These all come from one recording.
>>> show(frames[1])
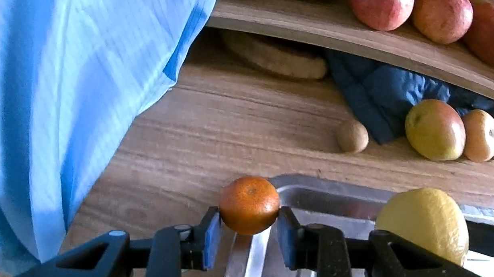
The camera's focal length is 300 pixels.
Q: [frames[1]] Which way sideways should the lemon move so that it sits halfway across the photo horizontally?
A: Left
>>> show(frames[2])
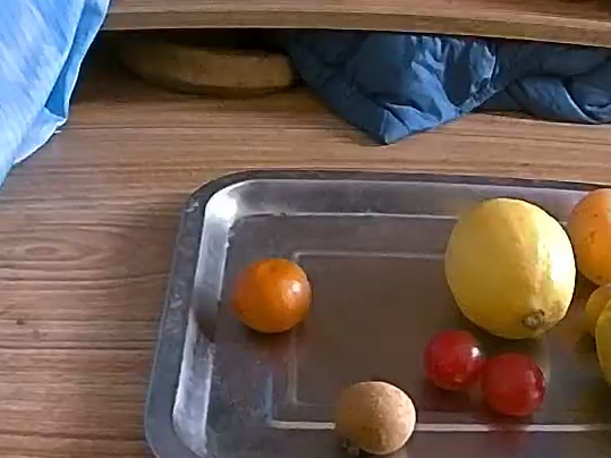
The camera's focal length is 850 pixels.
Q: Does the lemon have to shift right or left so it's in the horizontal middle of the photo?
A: Left
